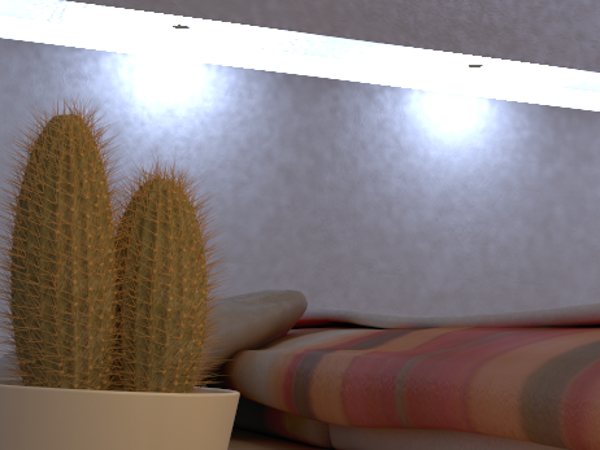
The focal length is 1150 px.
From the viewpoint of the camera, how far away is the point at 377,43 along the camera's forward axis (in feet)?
11.1

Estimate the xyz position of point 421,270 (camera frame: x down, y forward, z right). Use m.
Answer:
(0.14, 3.63, 0.38)

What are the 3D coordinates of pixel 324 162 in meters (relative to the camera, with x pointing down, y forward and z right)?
(-0.19, 3.54, 0.07)

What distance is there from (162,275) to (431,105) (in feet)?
10.4

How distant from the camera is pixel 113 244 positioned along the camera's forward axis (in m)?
0.59

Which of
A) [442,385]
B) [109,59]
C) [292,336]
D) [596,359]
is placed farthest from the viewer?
[109,59]

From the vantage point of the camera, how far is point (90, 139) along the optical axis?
579mm

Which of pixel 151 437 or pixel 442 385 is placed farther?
pixel 442 385

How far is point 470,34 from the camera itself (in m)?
3.51

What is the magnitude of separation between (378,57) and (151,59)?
702 millimetres

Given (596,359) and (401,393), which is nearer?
(596,359)

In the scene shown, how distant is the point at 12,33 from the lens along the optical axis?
3213mm

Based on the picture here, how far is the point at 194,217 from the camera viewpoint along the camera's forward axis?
2.01 feet

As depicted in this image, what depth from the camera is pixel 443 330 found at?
112 cm

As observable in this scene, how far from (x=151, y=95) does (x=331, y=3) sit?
1.92 ft

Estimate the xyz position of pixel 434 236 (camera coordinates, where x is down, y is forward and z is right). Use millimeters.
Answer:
(37, 3656, 419)

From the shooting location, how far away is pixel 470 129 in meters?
3.74

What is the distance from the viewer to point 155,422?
1.75 feet

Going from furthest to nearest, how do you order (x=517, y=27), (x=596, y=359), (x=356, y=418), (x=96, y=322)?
1. (x=517, y=27)
2. (x=356, y=418)
3. (x=596, y=359)
4. (x=96, y=322)

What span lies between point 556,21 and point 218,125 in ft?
3.60

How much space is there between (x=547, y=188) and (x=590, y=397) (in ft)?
10.4

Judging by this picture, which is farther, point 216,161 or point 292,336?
point 216,161

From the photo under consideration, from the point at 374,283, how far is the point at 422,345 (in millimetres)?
2502
